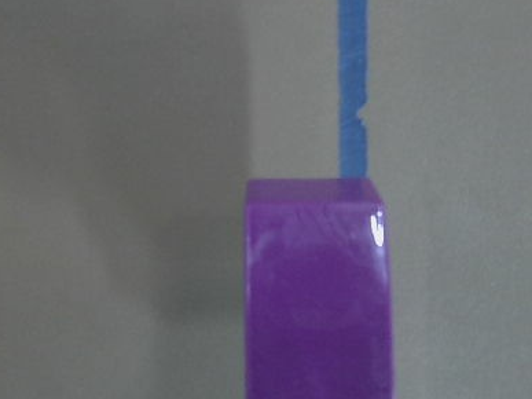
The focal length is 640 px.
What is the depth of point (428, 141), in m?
0.222
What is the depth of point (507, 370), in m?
0.241
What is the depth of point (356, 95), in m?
0.217
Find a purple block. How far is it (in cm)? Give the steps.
Pixel: (318, 267)
Edge pixels: (247, 306), (390, 305)
Apparent size = sqrt((390 - 247)^2 + (306 - 305)^2) = 143 px
Actual size ≈ 3.1 cm
Depth = focal length * actual size / apparent size = 640 * 3.1 / 143 = 13.9 cm
